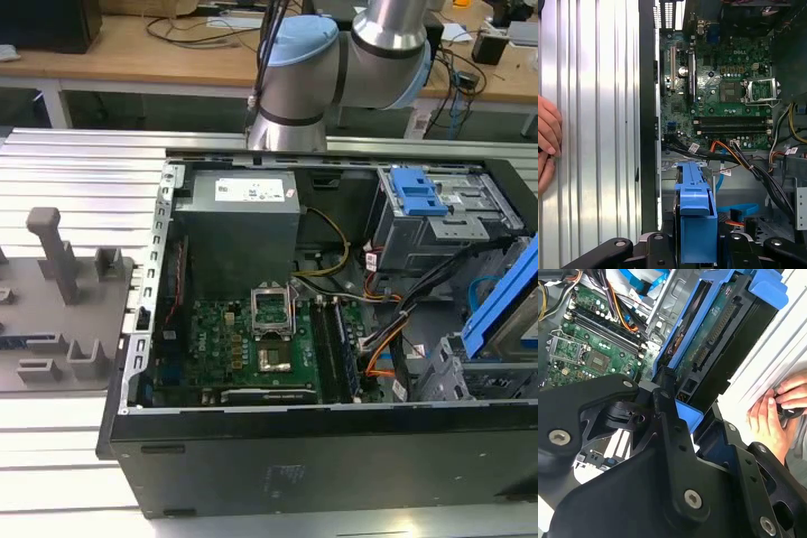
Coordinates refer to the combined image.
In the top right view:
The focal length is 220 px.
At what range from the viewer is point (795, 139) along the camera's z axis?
457 mm

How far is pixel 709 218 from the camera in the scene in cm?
12.5

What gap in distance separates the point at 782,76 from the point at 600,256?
0.438 meters

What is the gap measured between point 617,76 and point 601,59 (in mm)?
50

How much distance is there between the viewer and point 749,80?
447 mm

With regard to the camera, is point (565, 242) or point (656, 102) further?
point (565, 242)

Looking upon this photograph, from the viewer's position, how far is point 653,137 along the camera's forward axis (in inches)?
11.52

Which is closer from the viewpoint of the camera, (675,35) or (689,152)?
(689,152)

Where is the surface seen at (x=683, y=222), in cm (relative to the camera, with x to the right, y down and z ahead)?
(0.6, 5.0, 12.5)

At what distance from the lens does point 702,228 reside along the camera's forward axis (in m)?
0.125

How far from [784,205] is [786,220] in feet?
0.257

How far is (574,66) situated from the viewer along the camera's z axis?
0.469 m

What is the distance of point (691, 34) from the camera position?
44.4 centimetres

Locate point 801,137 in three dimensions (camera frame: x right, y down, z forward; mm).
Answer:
(272, 7, 459)

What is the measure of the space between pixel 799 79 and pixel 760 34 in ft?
0.405

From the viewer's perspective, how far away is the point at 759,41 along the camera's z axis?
1.496 ft

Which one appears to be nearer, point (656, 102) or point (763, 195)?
point (656, 102)

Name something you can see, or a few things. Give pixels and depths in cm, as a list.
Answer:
- blue carrier (695, 215): 12.6 cm
